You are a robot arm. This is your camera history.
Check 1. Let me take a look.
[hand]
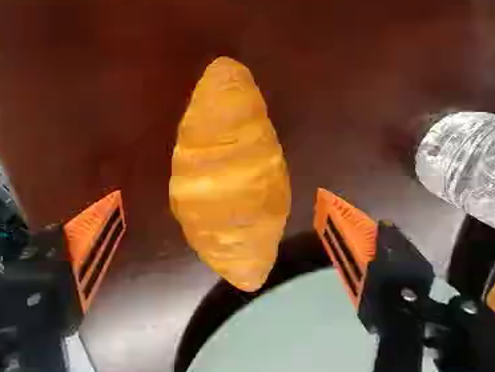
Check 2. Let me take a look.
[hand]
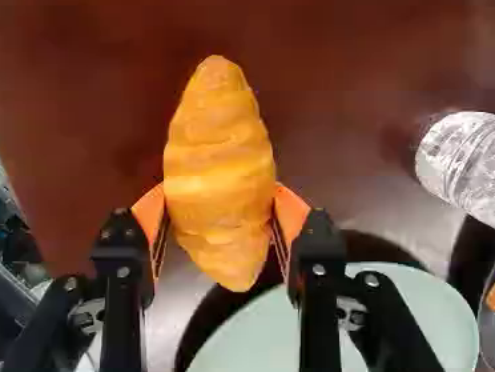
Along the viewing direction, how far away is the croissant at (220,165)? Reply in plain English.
The estimated depth of the croissant at (220,165) from the camera is 16.0 centimetres.
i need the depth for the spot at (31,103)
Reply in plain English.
The spot at (31,103) is at a depth of 16.3 centimetres.
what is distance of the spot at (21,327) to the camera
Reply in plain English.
From the lens, the spot at (21,327) is about 71.2 centimetres away.
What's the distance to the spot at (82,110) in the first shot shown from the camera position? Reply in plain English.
Seen from the camera, the spot at (82,110) in the first shot shown lies at a depth of 17.1 centimetres.
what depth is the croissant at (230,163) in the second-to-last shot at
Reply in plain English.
The distance from the camera to the croissant at (230,163) in the second-to-last shot is 16.1 centimetres.
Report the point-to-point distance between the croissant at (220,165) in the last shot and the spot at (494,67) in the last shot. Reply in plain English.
Taking depth into account, the croissant at (220,165) in the last shot and the spot at (494,67) in the last shot are 20.5 centimetres apart.
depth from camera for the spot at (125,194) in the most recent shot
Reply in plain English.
The spot at (125,194) in the most recent shot lies at roughly 19.7 centimetres from the camera.
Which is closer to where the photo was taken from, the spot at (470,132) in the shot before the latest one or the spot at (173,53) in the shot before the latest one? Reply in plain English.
For the spot at (470,132) in the shot before the latest one versus the spot at (173,53) in the shot before the latest one, closer to the camera is the spot at (173,53) in the shot before the latest one.
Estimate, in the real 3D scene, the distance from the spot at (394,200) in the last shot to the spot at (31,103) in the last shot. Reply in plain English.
The real-world distance between the spot at (394,200) in the last shot and the spot at (31,103) in the last shot is approximately 24.8 centimetres.
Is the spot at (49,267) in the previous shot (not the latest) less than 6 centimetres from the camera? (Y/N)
N
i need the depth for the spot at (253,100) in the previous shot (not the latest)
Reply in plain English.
The spot at (253,100) in the previous shot (not the latest) has a depth from the camera of 16.4 centimetres.
